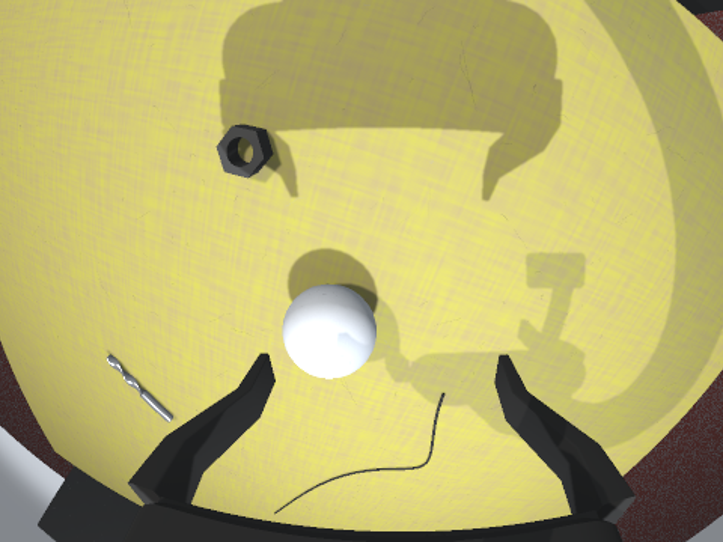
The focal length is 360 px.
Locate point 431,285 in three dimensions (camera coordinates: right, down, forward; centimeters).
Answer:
(5.2, 1.1, 26.4)

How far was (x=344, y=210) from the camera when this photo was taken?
24.9cm

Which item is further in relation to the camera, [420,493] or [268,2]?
[420,493]

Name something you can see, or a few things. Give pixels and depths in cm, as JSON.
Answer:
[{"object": "nut", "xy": [234, 157], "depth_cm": 23.4}, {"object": "ball", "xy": [329, 331], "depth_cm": 22.2}]

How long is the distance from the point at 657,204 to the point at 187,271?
386 mm

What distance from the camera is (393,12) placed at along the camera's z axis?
0.185 metres

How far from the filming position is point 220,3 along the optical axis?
0.193 metres

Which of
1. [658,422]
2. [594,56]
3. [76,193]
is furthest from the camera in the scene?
[658,422]

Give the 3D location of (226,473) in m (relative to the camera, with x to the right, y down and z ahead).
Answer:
(-0.200, 0.286, 0.443)

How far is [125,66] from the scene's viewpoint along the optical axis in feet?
0.720

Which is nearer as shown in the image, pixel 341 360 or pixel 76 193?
pixel 341 360

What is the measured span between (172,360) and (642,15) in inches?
20.25

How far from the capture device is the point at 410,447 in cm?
35.3

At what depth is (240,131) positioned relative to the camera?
217 mm

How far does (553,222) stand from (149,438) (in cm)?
57.8

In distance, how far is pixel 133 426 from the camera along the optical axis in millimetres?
438

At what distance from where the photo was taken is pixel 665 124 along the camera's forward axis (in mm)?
179

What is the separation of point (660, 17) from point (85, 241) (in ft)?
1.746
